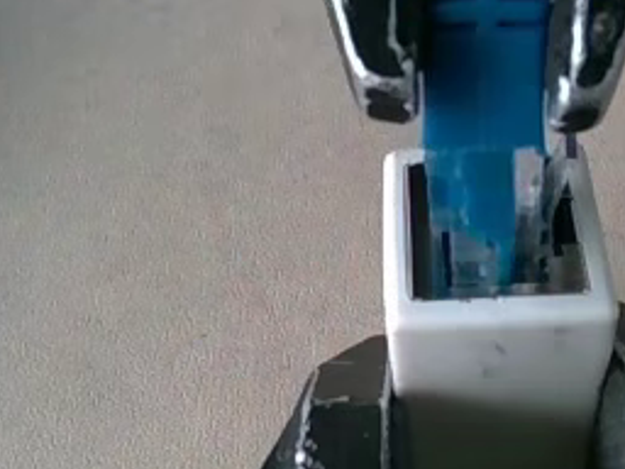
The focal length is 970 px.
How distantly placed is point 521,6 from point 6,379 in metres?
0.07

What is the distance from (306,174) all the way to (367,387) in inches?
2.17

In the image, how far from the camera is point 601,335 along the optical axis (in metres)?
0.07

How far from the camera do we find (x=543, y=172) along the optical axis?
0.249 ft

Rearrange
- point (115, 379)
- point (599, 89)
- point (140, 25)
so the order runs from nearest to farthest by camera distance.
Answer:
point (599, 89)
point (115, 379)
point (140, 25)

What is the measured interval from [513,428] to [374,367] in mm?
13

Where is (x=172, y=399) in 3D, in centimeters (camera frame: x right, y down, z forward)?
(-1.5, 1.8, 10.7)

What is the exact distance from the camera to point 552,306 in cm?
7.1

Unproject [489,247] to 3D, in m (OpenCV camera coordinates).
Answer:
(0.014, 0.001, 0.077)

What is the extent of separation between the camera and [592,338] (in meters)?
0.07

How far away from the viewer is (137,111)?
0.471 feet

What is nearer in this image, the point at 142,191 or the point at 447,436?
the point at 447,436

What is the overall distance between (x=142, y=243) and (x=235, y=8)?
0.167 feet

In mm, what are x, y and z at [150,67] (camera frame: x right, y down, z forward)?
(-24, -25, 150)

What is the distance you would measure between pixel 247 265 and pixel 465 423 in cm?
4.6

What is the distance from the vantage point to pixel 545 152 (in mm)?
75

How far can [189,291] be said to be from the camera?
0.12 metres

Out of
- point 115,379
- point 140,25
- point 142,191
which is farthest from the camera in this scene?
point 140,25

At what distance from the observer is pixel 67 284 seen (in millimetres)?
121

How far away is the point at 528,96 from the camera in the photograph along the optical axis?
0.07 metres

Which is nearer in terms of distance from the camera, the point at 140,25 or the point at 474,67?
the point at 474,67

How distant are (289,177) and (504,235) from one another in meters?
0.06
